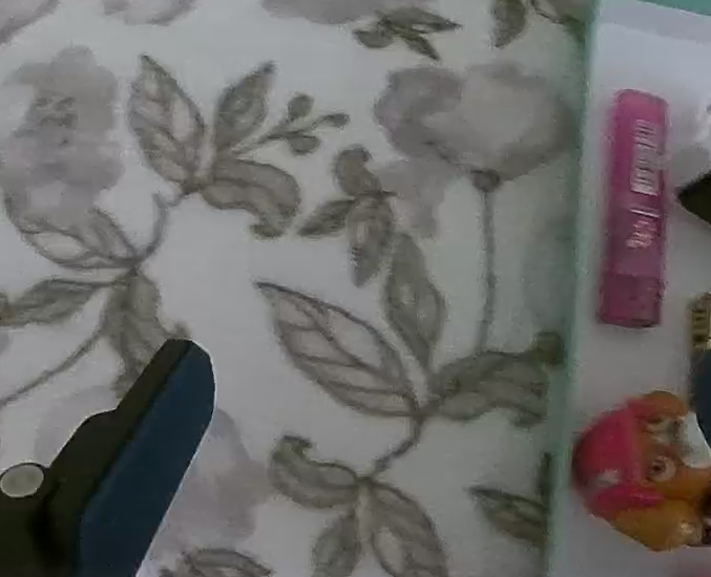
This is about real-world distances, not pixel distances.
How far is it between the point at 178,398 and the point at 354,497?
10.4cm

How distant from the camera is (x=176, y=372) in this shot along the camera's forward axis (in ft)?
0.344

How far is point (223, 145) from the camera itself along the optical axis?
0.719 ft

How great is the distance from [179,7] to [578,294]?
0.605ft

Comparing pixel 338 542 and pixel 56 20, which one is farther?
pixel 56 20

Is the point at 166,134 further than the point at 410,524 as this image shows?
Yes

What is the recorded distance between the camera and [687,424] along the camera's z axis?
152 mm

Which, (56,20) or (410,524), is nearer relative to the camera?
(410,524)

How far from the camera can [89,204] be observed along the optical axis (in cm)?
21.8

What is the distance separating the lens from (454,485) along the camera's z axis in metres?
0.192

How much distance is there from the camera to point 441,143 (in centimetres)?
21.4

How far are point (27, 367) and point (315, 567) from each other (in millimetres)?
116

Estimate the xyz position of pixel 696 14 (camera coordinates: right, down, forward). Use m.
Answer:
(0.126, -0.099, 0.199)

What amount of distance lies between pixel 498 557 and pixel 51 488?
146 millimetres

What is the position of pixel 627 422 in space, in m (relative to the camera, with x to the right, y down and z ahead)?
(0.070, 0.037, 0.157)

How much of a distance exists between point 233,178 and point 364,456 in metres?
0.101

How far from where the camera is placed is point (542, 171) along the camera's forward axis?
8.27 inches

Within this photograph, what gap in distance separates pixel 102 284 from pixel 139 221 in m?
0.025

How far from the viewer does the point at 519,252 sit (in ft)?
0.673

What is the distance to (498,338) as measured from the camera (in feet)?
0.656

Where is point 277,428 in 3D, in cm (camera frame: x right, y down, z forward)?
(-2.5, 4.4, 19.8)
